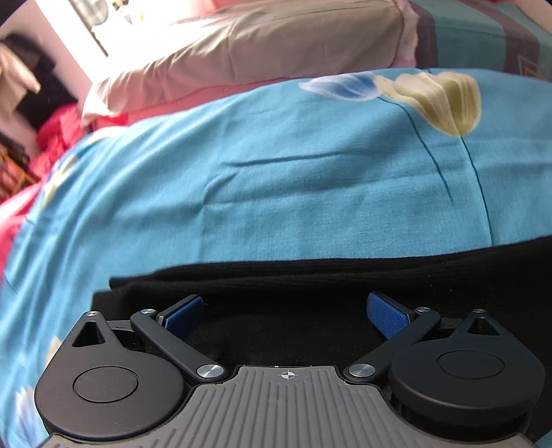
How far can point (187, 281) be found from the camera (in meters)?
0.183

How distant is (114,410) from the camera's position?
40mm

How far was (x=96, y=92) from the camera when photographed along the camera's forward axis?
67.8 centimetres

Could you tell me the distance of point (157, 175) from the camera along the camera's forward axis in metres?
0.257

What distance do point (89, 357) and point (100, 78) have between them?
1.156m

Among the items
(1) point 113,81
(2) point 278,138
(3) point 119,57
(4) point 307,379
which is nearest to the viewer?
(4) point 307,379

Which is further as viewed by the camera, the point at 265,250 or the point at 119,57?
the point at 119,57

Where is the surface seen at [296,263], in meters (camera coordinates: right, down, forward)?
(0.007, 0.019, 0.174)

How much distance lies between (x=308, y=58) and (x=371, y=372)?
28.34 inches

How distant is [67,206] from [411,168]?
1.534ft

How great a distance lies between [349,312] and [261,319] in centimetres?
5.7

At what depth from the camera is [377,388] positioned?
0.057 meters

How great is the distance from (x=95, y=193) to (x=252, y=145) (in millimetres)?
230

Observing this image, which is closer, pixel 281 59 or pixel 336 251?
pixel 336 251

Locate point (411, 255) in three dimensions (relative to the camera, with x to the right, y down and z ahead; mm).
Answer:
(87, 14, 163)

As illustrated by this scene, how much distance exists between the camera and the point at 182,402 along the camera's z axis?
5.1cm

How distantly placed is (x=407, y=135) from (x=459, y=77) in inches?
4.99

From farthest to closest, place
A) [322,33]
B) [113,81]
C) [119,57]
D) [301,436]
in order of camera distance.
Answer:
1. [119,57]
2. [113,81]
3. [322,33]
4. [301,436]

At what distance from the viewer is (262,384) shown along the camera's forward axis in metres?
0.060

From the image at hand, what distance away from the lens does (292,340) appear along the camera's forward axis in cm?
15.3

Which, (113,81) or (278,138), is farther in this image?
(113,81)

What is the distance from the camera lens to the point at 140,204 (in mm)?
248

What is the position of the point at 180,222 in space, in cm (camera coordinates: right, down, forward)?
(-9.8, -1.2, 22.6)
